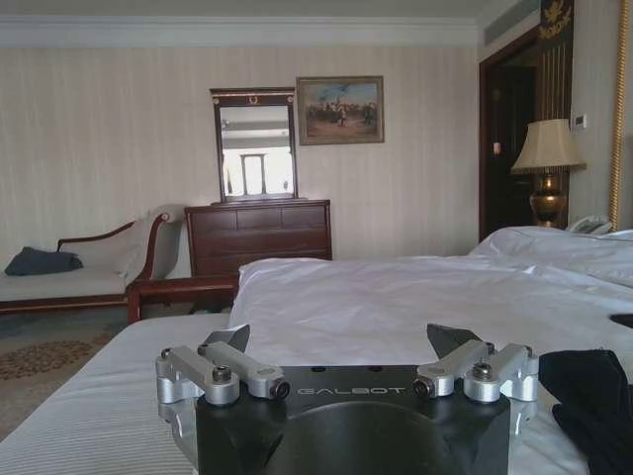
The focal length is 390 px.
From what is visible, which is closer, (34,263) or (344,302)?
(344,302)

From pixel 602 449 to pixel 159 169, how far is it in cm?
358.9

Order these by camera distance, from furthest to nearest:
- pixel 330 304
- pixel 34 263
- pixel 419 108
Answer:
pixel 419 108 > pixel 34 263 > pixel 330 304

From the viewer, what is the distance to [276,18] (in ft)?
11.218

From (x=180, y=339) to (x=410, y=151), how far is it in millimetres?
3020

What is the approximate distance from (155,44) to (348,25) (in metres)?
1.704

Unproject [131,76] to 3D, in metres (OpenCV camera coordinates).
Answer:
(-1.614, -1.427, 3.339)

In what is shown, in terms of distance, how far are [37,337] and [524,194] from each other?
413.8cm

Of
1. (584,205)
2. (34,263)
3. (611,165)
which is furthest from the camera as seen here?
(34,263)

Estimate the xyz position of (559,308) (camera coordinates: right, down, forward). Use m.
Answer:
(0.563, 0.154, 0.908)

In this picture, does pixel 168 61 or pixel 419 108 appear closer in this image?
pixel 168 61

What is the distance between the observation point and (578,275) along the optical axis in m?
1.215

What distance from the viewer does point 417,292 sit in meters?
1.110

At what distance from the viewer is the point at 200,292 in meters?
1.669

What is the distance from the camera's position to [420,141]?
146.94 inches

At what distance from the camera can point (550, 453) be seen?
1.411ft

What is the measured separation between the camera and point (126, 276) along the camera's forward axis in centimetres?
284.4

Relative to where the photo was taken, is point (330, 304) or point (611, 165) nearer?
point (330, 304)

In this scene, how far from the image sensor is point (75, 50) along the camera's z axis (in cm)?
325.9

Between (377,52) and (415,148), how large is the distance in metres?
0.949

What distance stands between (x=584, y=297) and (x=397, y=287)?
473mm

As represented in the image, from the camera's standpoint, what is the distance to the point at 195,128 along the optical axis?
11.325 ft

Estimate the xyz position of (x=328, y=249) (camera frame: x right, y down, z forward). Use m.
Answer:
(0.085, 0.061, 3.247)
